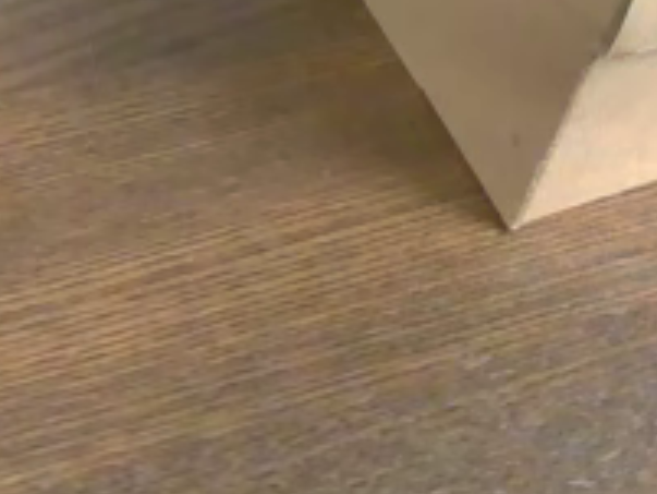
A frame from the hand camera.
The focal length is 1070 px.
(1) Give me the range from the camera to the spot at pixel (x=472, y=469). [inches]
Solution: approx. 8.4 in
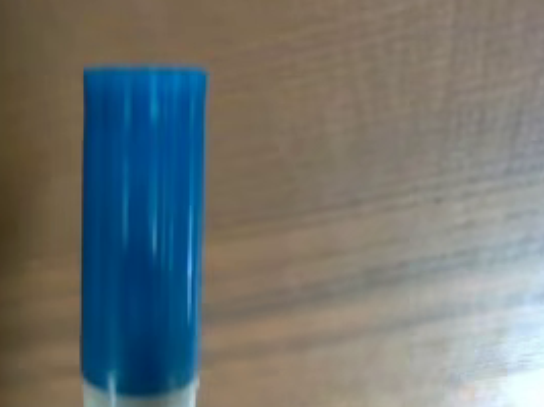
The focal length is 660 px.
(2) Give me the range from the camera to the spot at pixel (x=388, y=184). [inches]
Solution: approx. 5.9 in
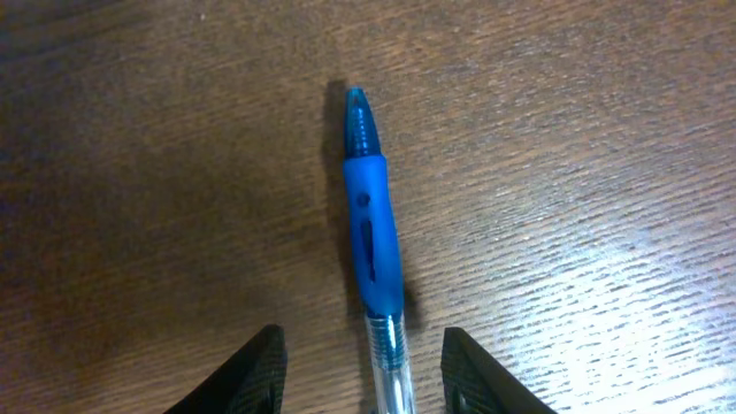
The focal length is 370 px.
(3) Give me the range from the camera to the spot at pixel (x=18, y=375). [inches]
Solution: approx. 4.3 in
